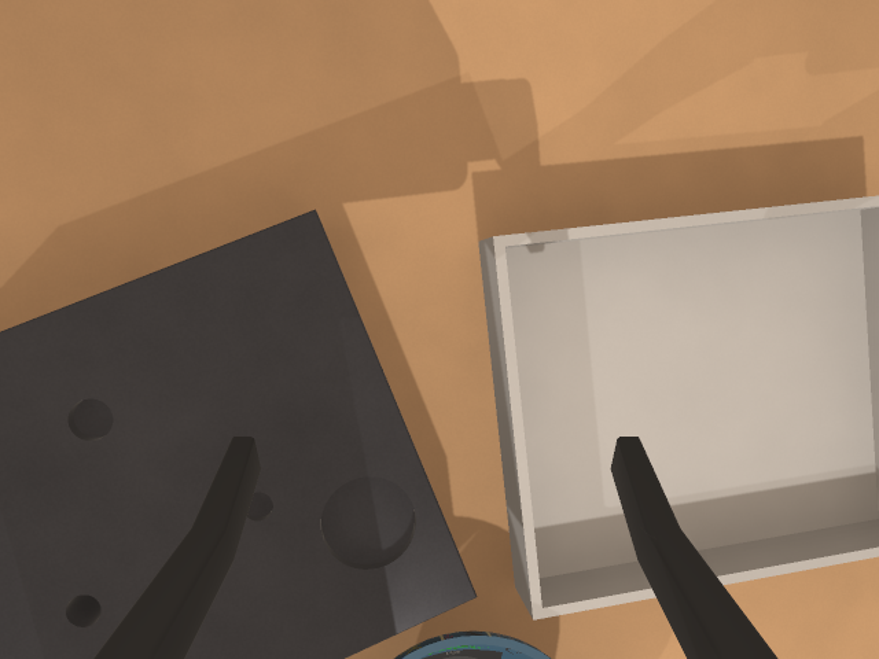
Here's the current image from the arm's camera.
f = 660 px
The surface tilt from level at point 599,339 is 0°.
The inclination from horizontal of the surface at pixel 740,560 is 90°.
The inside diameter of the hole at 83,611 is 1 cm.
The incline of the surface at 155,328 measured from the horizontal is 0°.
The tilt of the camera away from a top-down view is 9°.
